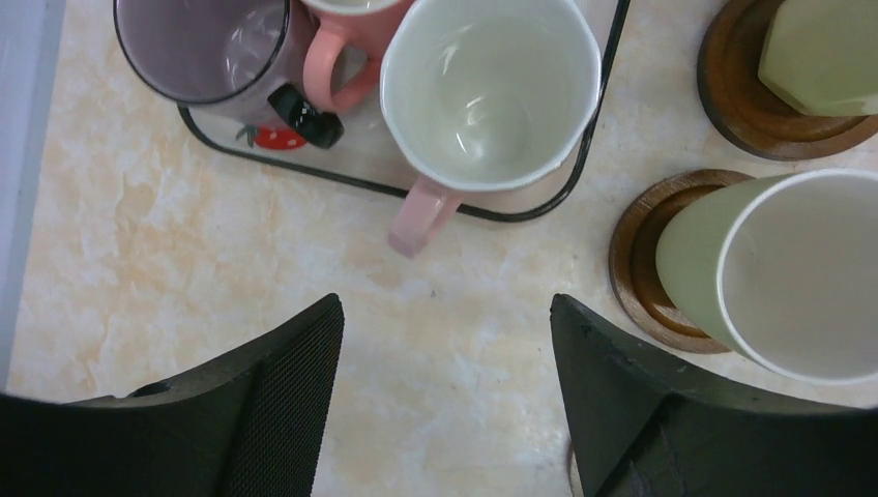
Q1. Is the pale green cup positioned to the left or right of the gripper in this frame?
A1. Right

Q2. Does the glossy printed tray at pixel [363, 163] appear on the left or right relative to the tool tip?
A2. Left

Q3. 10 centimeters forward along the gripper axis — would that still leave it short of the pale green cup? Reply YES or NO.
A3. NO

